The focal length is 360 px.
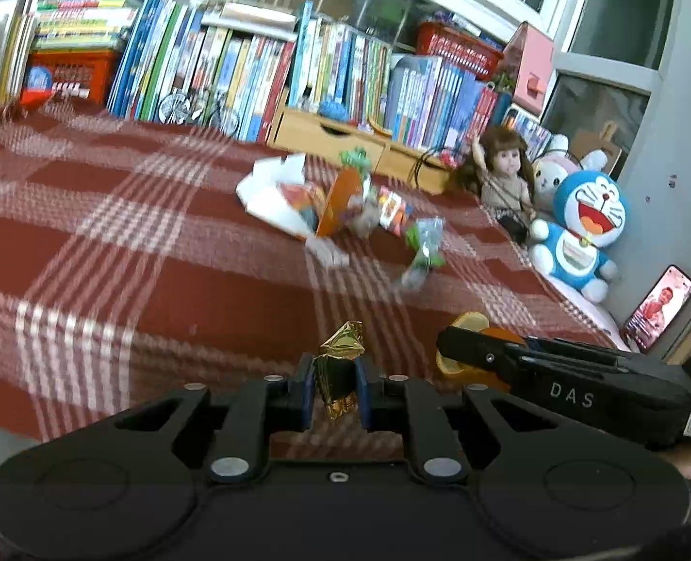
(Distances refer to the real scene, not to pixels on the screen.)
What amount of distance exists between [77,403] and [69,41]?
2.364ft

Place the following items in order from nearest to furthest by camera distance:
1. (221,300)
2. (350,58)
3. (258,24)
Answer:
(221,300) → (258,24) → (350,58)

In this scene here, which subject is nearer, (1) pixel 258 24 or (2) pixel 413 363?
(2) pixel 413 363

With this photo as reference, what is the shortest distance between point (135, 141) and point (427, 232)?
43.6 cm

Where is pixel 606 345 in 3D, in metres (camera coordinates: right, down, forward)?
(0.374, 0.095, 0.414)

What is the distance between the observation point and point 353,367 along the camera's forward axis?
141mm

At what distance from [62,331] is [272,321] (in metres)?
0.144

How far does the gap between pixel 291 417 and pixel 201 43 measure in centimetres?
76.0

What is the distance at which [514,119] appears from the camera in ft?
2.425

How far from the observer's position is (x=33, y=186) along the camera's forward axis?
0.827ft

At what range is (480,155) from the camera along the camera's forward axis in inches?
28.56

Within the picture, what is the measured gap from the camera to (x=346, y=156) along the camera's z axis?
43.1 centimetres

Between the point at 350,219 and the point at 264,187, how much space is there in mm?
102

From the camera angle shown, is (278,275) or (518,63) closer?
(278,275)

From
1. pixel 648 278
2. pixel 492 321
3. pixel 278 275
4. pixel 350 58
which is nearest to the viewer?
pixel 278 275

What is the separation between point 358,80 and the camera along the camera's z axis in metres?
0.732

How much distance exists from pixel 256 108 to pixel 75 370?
653mm

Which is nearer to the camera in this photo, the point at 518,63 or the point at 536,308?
the point at 536,308

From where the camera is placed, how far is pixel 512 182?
0.730 meters

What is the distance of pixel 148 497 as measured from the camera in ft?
0.151

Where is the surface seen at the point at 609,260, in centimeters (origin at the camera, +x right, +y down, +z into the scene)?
(54.6, -3.8, 60.3)

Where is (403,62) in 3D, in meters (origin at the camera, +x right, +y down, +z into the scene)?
(0.134, -0.490, 0.704)

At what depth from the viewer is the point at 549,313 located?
0.437 m
